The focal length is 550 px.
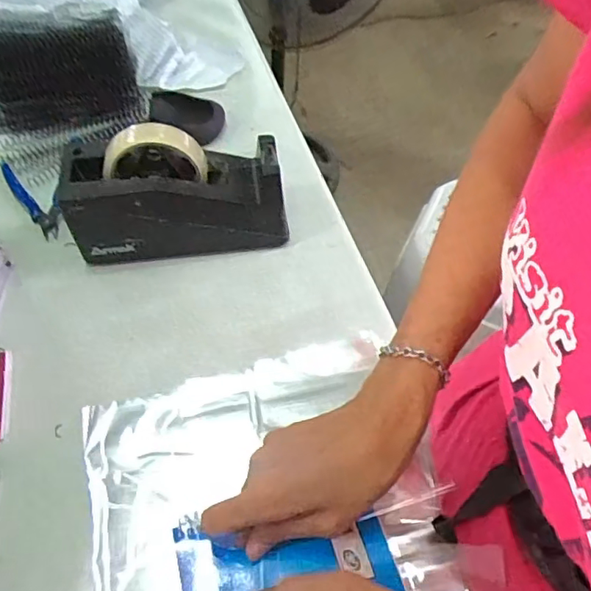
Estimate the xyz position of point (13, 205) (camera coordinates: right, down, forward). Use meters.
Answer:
(-0.290, -0.092, 0.562)

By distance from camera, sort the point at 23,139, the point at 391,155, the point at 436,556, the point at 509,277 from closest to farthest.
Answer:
the point at 509,277, the point at 436,556, the point at 23,139, the point at 391,155

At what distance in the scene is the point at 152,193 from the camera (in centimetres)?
47.3

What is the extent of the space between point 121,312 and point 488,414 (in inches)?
12.88

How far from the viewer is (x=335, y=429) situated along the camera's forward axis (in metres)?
0.319

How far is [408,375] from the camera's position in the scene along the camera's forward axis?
317 mm

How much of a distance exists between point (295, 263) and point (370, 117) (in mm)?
1314

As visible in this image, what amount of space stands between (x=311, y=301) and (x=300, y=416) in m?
0.114

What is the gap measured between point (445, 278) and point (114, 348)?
11.75 inches

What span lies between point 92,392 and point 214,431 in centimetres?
10.8

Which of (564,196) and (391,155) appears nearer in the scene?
(564,196)

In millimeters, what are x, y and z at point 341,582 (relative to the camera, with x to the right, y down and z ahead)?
(24, 148, 282)

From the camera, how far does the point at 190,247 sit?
1.716 feet

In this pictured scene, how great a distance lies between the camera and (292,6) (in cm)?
114.5

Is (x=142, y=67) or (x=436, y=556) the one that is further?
(x=142, y=67)

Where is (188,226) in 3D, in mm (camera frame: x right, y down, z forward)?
(-98, -63, 502)

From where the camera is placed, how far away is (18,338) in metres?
0.479

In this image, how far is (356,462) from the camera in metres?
0.313

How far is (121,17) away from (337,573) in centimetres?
68.2

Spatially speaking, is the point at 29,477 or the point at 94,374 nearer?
the point at 29,477

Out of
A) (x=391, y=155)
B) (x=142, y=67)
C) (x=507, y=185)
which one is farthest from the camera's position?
(x=391, y=155)

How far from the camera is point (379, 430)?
31.4cm

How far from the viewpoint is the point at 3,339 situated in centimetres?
47.6
